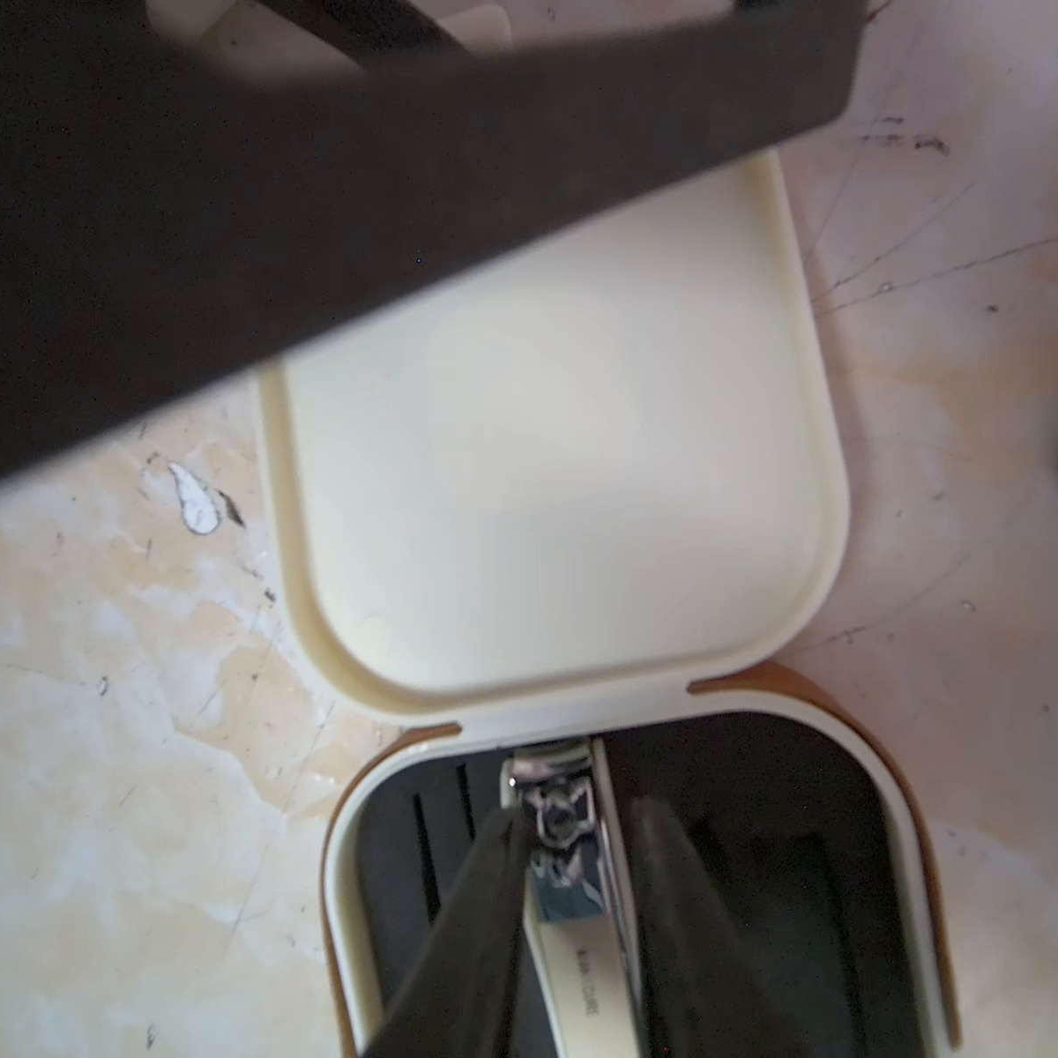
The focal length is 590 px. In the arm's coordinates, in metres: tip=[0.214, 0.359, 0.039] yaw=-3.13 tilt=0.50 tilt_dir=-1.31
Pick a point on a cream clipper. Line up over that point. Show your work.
Cream clipper: pixel (574, 915)
Spot straight below the gripper: (573, 853)
Error right in the image ≈ 0.000 m
Error up in the image ≈ -0.009 m
Image right, in the arm's axes = (cos(yaw), sin(yaw)) = (cos(-3.13), sin(-3.13)) = (-1.000, -0.012)
Image up, in the arm's axes = (-sin(yaw), cos(yaw)) = (0.012, -1.000)
Move = error right * image right + error up * image up = 0.000 * (-1.000, -0.012) + (-0.009) * (0.012, -1.000) = (0.000, 0.009) m
Goal = tip + move = (0.214, 0.359) + (0.000, 0.009) = (0.214, 0.368) m
Length of the move = sqrt(0.000^2 + 0.009^2) = 0.009 m
Lined up to begin with (within 0.02 m)? 0.009 < 0.02, so yes
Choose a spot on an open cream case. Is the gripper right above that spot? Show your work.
Open cream case: pixel (547, 439)
Spot straight below the gripper: (573, 853)
Error right in the image ≈ -0.007 m
Error up in the image ≈ 0.066 m
Image right, in the arm's axes = (cos(yaw), sin(yaw)) = (cos(-3.13), sin(-3.13)) = (-1.000, -0.012)
Image up, in the arm's axes = (-sin(yaw), cos(yaw)) = (0.012, -1.000)
Move = error right * image right + error up * image up = -0.007 * (-1.000, -0.012) + 0.066 * (0.012, -1.000) = (0.008, -0.066) m
Goal = tip + move = (0.214, 0.359) + (0.008, -0.066) = (0.222, 0.293) m
Length of the move = sqrt(0.008^2 + (-0.066)^2) = 0.066 m
Lined up (within 0.02 m)? 0.066 >= 0.02, so no
